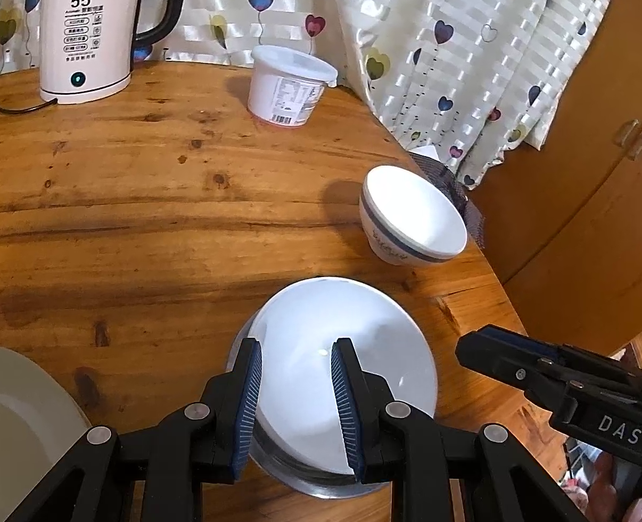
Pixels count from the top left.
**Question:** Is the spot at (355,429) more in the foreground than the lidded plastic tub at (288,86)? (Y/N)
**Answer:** Y

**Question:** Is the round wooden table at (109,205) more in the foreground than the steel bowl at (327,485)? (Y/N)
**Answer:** N

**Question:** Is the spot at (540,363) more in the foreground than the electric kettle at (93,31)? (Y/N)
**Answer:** Y

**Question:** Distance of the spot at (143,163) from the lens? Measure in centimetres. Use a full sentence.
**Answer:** The distance from the camera to the spot at (143,163) is 28.0 cm.

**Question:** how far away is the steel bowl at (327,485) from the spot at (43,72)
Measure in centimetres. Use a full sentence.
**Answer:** Measured point to point, the spot at (43,72) and the steel bowl at (327,485) are 52.9 cm apart.

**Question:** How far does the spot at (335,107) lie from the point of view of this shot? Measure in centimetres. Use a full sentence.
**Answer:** From the viewpoint of this photo, the spot at (335,107) is 53.3 cm away.

